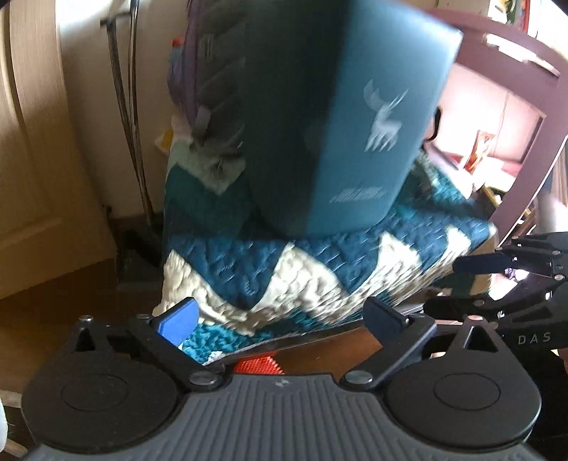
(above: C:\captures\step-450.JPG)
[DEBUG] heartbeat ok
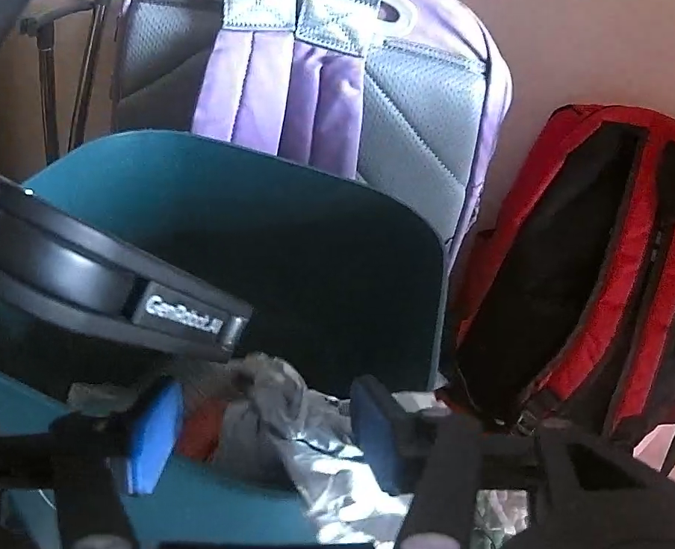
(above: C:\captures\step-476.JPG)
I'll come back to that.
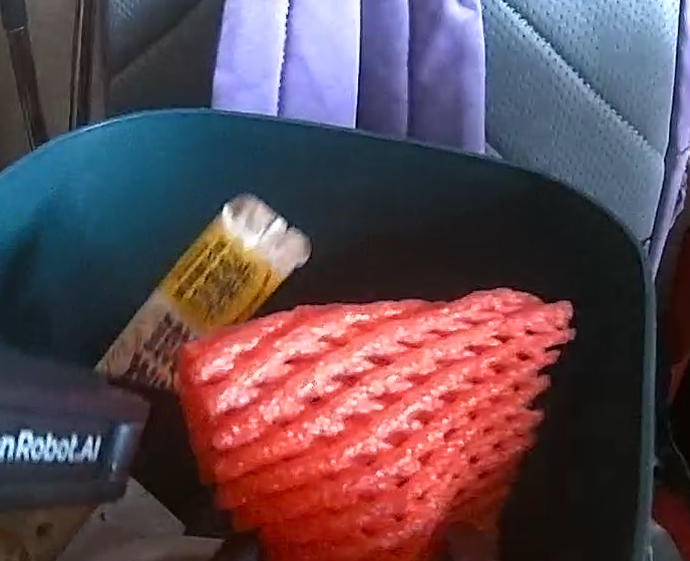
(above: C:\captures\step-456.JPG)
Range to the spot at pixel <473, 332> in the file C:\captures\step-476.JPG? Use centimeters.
Close to 52.7 cm.
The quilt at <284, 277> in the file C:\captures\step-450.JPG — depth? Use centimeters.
About 29.9 cm.
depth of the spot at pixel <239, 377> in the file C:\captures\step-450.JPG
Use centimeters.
The camera is 6.0 cm from the spot at pixel <239, 377> in the file C:\captures\step-450.JPG.
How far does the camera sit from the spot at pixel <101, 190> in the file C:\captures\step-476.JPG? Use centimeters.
That's 31.9 cm.
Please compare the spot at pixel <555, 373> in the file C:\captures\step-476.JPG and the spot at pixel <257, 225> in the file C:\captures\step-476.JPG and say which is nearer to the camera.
The spot at pixel <257, 225> in the file C:\captures\step-476.JPG is closer.
